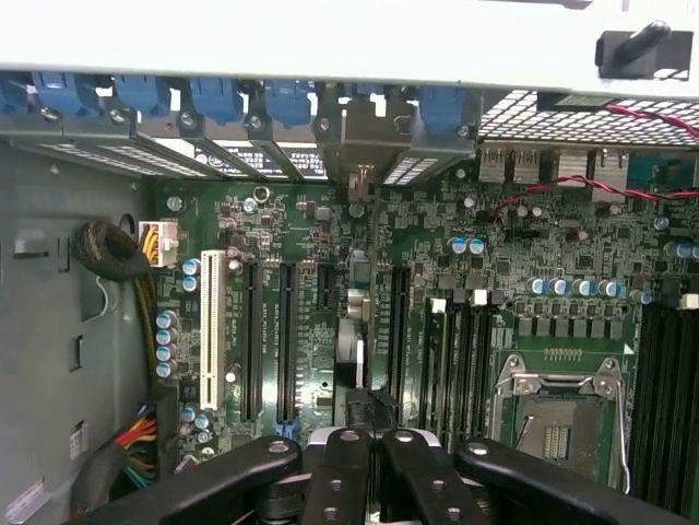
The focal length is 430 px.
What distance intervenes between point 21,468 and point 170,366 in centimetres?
8.6

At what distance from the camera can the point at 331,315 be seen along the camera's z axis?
0.241 m

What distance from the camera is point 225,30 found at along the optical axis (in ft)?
0.277

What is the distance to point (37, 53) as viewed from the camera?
85 millimetres

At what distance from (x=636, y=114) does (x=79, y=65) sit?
14.4cm

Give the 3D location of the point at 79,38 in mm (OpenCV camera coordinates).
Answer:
(-53, -45, 84)

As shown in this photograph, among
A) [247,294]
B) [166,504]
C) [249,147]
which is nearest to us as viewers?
[166,504]

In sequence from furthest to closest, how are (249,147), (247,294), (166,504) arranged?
(247,294) > (249,147) > (166,504)

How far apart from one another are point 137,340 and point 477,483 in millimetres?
200

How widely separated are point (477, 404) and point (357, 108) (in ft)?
0.615

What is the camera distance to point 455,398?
0.244m

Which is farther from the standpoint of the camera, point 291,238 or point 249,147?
point 291,238

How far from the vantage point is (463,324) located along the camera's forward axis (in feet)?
0.786

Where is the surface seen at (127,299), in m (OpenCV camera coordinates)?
(-0.116, 0.016, 0.223)

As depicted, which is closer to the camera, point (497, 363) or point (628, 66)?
point (628, 66)

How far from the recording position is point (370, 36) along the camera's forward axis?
0.085 meters

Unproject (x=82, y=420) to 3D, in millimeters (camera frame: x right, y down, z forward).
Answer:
(-118, 68, 189)

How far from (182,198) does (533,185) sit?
0.189 m

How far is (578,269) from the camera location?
0.787 ft

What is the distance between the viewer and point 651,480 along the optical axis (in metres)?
0.248

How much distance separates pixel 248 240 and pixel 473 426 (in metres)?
0.165

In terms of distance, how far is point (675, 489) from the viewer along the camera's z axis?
248 millimetres
